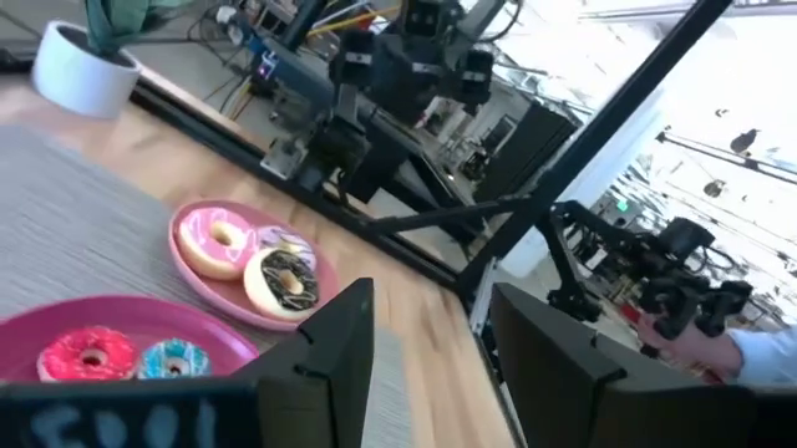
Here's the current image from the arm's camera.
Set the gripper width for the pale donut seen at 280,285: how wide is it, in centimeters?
approximately 8.2 cm
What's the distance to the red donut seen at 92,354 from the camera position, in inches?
approximately 10.2 in
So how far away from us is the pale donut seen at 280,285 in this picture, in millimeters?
approximately 400 mm
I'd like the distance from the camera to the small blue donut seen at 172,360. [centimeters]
approximately 28.8 cm
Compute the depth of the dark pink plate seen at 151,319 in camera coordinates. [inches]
approximately 12.2 in
